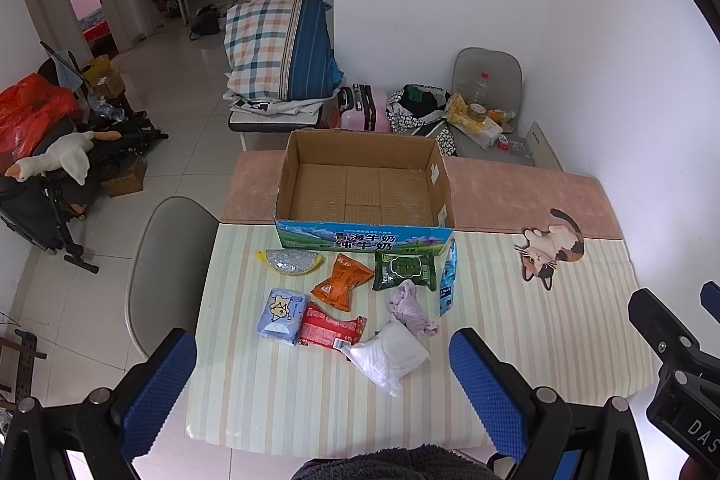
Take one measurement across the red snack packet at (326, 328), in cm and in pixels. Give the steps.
True span ≈ 11.1 cm
Edges: (302, 322), (360, 338)
Span in the image = √((360 - 302)² + (338 - 322)²) = 60 px
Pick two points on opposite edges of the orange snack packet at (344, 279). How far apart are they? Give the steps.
True span ≈ 10.5 cm
Edges: (328, 304), (357, 261)
Span in the image = √((357 - 328)² + (304 - 261)²) = 52 px
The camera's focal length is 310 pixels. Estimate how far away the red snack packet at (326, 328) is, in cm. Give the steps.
Depth = focal length × true span / span in the image = 310 × 11.1 / 60 = 57.4 cm
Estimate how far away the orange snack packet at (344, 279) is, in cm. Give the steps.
Depth = focal length × true span / span in the image = 310 × 10.5 / 52 = 62.6 cm
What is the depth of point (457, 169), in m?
0.80
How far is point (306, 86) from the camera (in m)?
1.31
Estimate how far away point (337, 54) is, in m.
1.32
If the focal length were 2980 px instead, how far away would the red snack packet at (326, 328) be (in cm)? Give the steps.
Depth = focal length × true span / span in the image = 2980 × 11.1 / 60 = 551.3 cm
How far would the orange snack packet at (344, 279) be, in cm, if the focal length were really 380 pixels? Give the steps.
Depth = focal length × true span / span in the image = 380 × 10.5 / 52 = 76.7 cm
